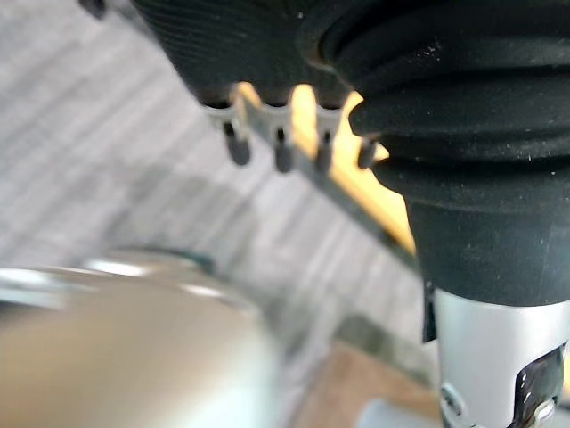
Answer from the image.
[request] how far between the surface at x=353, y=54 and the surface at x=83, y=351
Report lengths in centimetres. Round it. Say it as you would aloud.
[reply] Seventeen centimetres.
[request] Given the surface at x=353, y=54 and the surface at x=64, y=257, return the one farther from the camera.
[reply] The surface at x=64, y=257.
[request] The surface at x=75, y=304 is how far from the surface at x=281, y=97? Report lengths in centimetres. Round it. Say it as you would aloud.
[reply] Fifteen centimetres.
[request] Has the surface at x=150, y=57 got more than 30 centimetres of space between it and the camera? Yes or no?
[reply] Yes.
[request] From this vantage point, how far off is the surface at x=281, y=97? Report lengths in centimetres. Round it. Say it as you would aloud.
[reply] Twelve centimetres.
